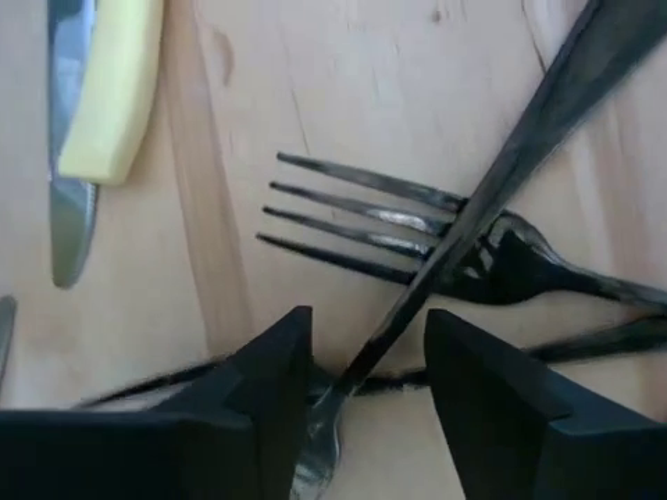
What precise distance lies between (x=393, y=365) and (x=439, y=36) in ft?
0.29

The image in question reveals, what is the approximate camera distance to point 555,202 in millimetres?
112

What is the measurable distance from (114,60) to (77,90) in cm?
2.3

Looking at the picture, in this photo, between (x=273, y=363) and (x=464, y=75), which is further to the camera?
(x=464, y=75)

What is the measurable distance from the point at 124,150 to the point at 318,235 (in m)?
0.06

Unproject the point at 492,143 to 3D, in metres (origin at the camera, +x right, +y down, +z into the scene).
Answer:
(0.041, -0.027, 0.115)

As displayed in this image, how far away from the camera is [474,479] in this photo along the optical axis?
77 millimetres

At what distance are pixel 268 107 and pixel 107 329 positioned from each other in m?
0.09

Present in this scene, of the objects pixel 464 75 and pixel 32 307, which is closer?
pixel 464 75

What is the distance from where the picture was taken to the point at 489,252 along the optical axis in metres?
0.11

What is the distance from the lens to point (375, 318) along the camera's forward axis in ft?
0.40

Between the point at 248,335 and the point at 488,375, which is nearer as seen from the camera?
the point at 488,375

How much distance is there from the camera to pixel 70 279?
14.3 centimetres

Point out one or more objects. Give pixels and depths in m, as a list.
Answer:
- slim black handle (492,188): 0.111 m
- black fork (510,268): 0.111 m

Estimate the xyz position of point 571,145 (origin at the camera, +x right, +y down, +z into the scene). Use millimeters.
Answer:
(59, -26, 111)

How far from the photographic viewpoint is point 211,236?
132 mm

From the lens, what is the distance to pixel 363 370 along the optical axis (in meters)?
0.12

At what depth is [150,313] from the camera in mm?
136
